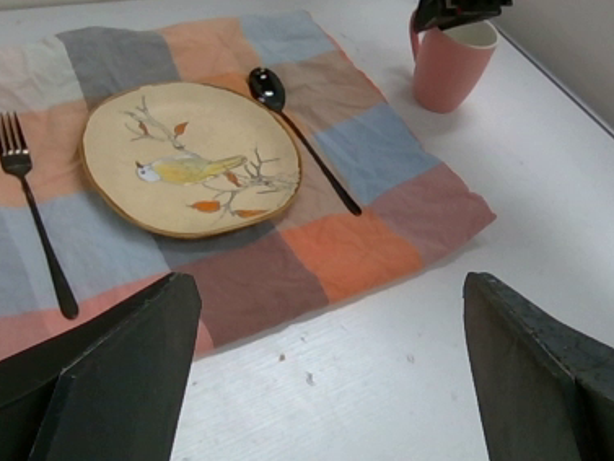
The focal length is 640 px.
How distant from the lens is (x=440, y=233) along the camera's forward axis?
1.977 ft

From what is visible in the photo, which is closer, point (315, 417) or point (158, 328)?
point (158, 328)

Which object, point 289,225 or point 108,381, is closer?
point 108,381

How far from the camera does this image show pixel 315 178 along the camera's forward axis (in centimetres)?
62.5

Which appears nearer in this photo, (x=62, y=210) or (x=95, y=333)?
(x=95, y=333)

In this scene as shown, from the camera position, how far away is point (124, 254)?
521 mm

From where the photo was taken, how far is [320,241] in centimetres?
57.5

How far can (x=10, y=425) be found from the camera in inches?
2.81

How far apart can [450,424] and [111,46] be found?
473 mm

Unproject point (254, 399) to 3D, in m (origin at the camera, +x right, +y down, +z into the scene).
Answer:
(-0.038, 0.125, 0.475)

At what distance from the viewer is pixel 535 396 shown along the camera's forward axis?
90mm

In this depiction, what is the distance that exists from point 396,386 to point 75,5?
21.63 inches

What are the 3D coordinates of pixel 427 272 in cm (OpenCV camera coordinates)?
(11.3, 4.0, 59.1)

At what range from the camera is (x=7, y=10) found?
69.6 cm

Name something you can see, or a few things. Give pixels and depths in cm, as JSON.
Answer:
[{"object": "mug", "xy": [453, 64], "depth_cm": 69.7}]

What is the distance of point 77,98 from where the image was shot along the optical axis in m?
0.60

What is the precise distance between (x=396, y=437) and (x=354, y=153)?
29.4 centimetres

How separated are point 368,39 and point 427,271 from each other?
14.59 inches
